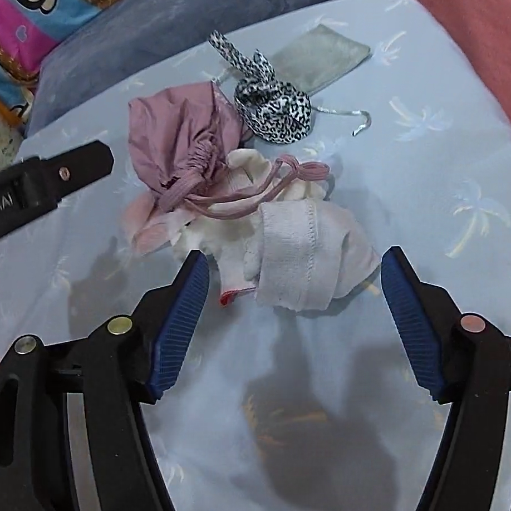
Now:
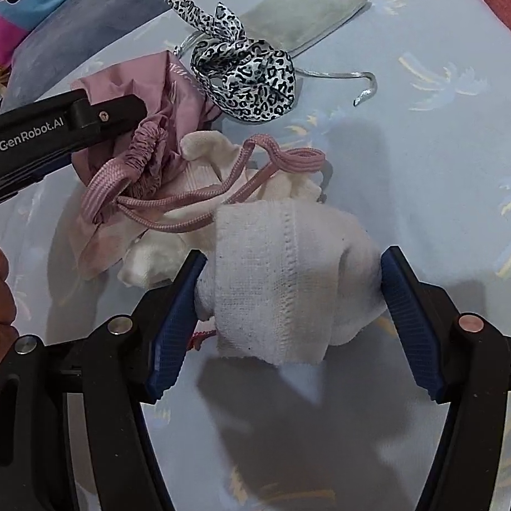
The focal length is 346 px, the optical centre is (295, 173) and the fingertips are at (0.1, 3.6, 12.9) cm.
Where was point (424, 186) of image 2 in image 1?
[398, 193]
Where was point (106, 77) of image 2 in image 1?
[163, 97]
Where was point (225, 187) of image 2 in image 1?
[260, 190]
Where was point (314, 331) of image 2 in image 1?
[323, 290]
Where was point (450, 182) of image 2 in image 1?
[417, 191]
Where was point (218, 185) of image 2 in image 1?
[252, 187]
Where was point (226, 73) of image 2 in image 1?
[259, 105]
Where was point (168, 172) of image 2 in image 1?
[216, 177]
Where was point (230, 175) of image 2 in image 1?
[265, 182]
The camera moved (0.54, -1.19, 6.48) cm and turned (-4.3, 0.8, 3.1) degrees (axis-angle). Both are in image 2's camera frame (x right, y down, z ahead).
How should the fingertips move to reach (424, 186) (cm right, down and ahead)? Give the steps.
Match in image 1: (398, 193)
Lens distortion: small
Without the rotation = (398, 193) rotated by (4.3, -0.8, -3.1) degrees = (393, 162)
Disparity in x = 393 - 424 = -31 px
Pixels from centre = 393 - 295 = 98 px
Depth = (focal length × move right - pixels from centre × move ahead) / disparity = (346 × 0.54 - 98 × 6.48) / (-31) = (186.84 - 635.04) / (-31) = -448.2 / (-31) = 14.5 cm
Right of the camera ≈ 5.7 cm
Down from the camera ≈ 0.6 cm
From the fingertips = (right, down, depth) - fingertips = (5.7, 0.6, 14.5) - (0.1, 3.6, 12.9) = (5.6, -3.0, 1.6) cm
Is that point where the fingertips would close? no
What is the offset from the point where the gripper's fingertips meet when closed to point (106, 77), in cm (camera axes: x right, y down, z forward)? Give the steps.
Match in image 1: (163, 97)
Lens distortion: too large to triangulate
Estimated depth ≈ 17.3 cm
Right of the camera ≈ -10.9 cm
Down from the camera ≈ -5.6 cm
From the fingertips = (right, down, depth) - fingertips = (-10.9, -5.6, 17.3) - (0.1, 3.6, 12.9) = (-11.0, -9.2, 4.4) cm
Is that point where the fingertips would close? no
